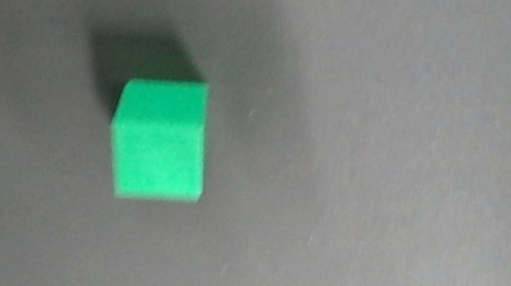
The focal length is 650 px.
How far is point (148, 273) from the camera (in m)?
0.333
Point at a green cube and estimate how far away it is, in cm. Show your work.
Pixel: (161, 117)
Edges: (155, 197), (160, 80)
Span in pixels = √((160 − 155)² + (197 − 80)²) = 117 px
Physical span ≈ 4.9 cm
Depth = focal length × physical span / span in pixels = 650 × 4.9 / 117 = 27.2 cm
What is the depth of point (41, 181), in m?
0.305
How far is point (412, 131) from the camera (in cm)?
28.3
